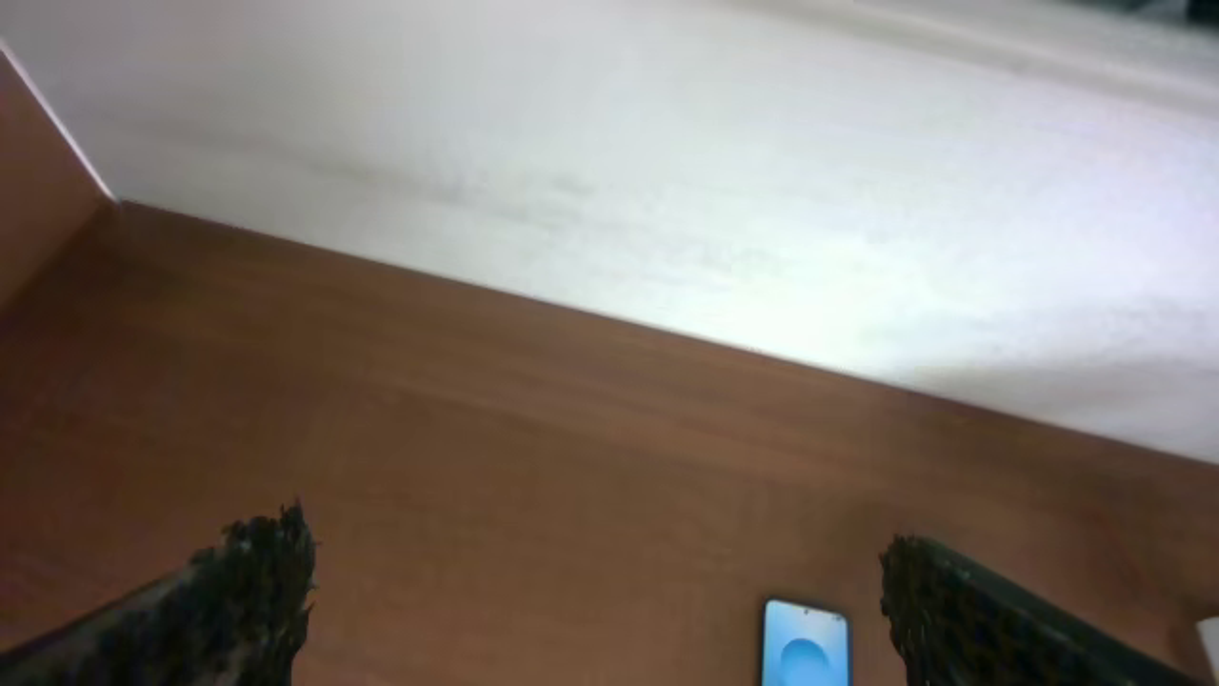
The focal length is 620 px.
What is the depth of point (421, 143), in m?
0.567
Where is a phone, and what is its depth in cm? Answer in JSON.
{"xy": [806, 635], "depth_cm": 52.7}
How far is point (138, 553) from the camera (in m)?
0.496
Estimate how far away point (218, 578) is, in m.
0.073
